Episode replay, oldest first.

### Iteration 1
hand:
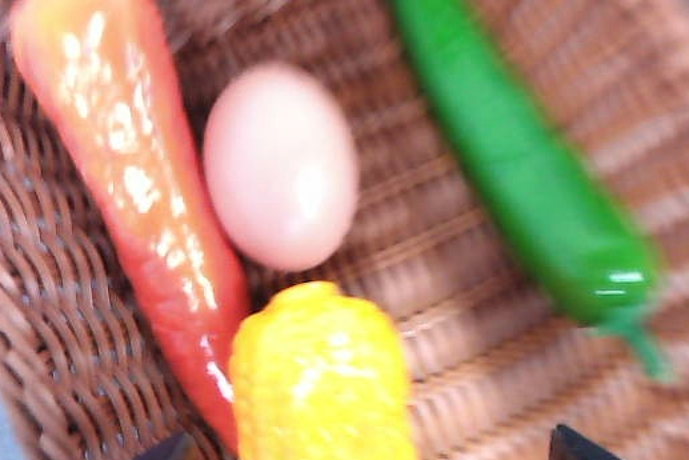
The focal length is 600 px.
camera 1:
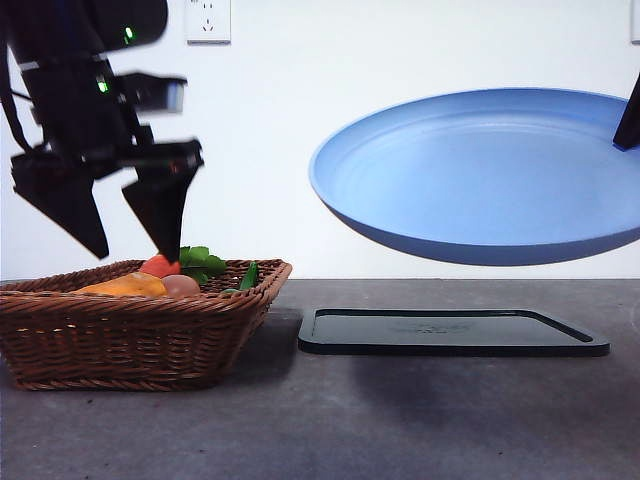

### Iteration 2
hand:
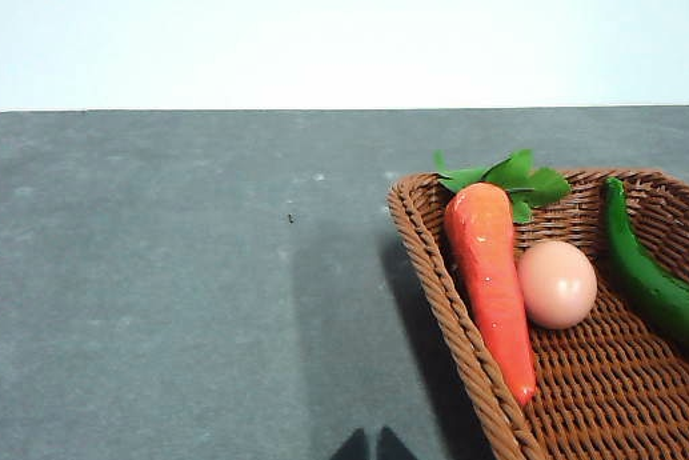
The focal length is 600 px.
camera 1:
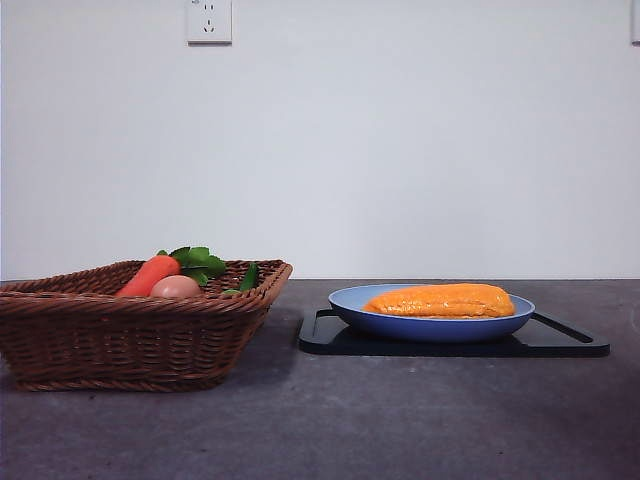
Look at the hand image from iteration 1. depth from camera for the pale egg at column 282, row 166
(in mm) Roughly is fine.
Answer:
Somewhere near 167 mm.
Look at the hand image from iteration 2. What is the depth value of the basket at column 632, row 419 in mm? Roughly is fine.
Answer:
I'd estimate 285 mm.
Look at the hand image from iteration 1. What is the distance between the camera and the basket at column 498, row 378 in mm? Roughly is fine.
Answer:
The camera is 196 mm from the basket at column 498, row 378.
